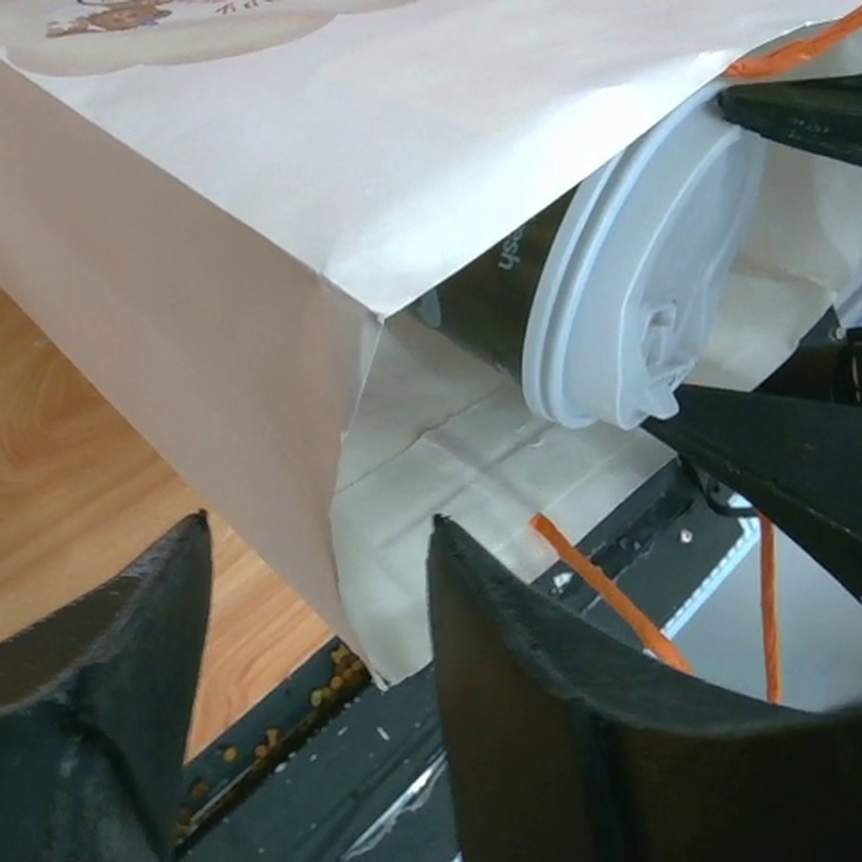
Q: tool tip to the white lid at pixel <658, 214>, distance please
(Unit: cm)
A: Distance is 9.6 cm.
